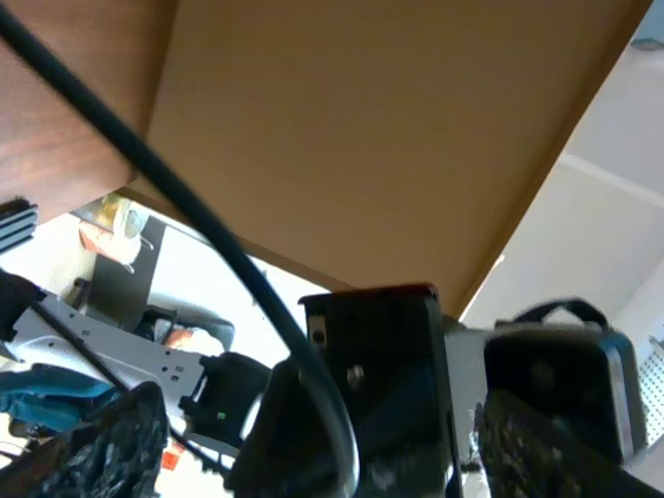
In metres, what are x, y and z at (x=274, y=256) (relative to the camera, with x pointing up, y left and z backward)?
(-0.017, 0.130, -1.016)

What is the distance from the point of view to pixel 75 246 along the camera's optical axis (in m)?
2.56

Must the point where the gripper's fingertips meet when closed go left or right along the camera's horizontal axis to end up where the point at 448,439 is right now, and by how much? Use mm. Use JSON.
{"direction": "right", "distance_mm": 43}

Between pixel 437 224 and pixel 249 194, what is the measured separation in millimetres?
407

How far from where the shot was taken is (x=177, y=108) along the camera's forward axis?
919 mm

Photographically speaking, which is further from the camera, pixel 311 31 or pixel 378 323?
pixel 311 31

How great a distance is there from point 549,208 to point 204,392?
2.32m

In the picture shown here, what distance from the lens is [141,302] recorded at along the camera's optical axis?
9.064 feet

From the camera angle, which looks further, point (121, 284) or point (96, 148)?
point (121, 284)

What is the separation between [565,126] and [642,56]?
166.9 centimetres

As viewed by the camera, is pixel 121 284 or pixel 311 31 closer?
pixel 311 31

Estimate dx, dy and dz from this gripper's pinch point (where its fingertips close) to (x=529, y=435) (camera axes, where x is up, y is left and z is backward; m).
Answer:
(0.002, -0.035, 0.018)

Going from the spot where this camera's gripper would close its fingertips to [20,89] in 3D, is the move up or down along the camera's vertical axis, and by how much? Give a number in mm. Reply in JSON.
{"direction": "up", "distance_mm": 233}

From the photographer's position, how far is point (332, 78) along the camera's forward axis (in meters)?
0.87

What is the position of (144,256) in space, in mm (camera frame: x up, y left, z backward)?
(-45, 1104, -2637)

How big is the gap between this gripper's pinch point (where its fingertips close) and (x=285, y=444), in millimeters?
60

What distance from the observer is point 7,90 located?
537 mm

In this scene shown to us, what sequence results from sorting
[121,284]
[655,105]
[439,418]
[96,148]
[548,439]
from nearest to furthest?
[548,439] < [439,418] < [96,148] < [655,105] < [121,284]

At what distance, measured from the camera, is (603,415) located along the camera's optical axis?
0.455 ft

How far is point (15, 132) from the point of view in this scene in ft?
1.89

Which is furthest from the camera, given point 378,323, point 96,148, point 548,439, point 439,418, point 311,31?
point 311,31

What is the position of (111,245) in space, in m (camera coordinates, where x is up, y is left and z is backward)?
(0.018, 1.161, -2.352)

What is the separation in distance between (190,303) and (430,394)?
2804mm

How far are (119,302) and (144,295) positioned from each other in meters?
0.18

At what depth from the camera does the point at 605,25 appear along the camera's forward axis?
31.01 inches

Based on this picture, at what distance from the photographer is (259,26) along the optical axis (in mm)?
854

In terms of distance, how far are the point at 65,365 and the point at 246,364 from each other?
0.617 feet
